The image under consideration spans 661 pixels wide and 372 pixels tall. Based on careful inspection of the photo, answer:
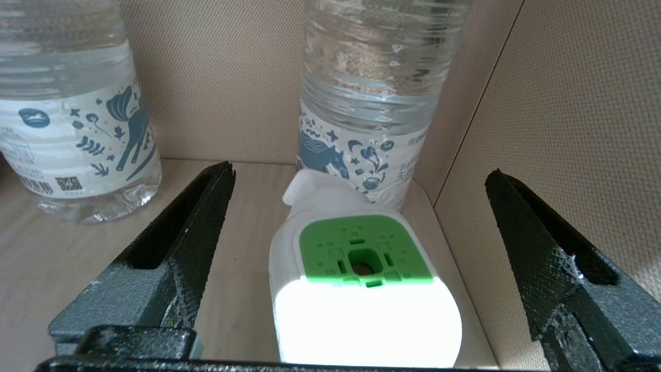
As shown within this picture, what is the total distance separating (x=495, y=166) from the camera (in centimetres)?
16.8

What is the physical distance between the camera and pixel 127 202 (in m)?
0.188

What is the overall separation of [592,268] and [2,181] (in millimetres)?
291

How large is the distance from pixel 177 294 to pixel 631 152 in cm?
13.8

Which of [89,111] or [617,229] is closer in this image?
[617,229]

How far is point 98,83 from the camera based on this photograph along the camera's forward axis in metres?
0.145

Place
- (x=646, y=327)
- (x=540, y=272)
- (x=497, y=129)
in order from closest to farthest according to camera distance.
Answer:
(x=646, y=327), (x=540, y=272), (x=497, y=129)

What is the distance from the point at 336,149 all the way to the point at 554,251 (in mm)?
97

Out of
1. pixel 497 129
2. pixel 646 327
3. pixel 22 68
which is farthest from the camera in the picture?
pixel 497 129

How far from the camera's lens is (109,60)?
0.147 m

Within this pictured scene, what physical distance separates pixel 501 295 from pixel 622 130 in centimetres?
8.7

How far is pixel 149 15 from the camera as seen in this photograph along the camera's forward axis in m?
0.168

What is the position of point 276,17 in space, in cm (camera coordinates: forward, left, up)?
(17.0, 2.9, 8.7)

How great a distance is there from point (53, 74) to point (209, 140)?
3.89 inches

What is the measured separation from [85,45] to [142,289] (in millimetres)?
125

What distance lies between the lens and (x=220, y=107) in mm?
208

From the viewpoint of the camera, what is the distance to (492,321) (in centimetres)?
16.1

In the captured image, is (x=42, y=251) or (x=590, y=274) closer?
(x=590, y=274)

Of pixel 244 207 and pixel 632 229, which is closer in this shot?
pixel 632 229

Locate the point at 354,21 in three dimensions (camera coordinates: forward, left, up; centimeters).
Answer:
(11.6, -0.8, 5.8)

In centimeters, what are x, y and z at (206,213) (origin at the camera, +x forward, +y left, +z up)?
(9.2, 3.5, -0.7)

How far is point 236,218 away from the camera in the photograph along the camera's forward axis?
21.2 centimetres

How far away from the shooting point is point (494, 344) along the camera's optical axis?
0.520 ft
